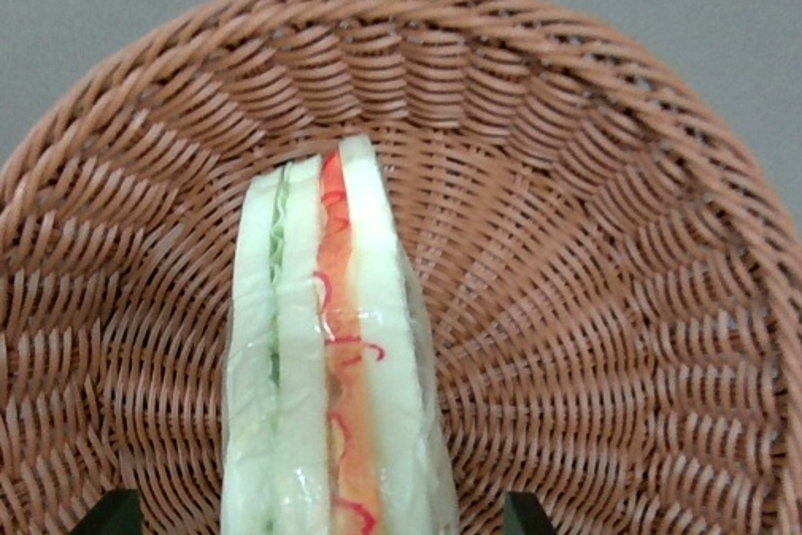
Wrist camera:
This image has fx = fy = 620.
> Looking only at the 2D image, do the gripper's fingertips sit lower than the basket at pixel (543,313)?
Yes.
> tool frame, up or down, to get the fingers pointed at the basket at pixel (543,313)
Up.
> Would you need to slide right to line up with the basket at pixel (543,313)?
Yes.
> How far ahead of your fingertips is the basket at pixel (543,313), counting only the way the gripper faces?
7.5 centimeters.
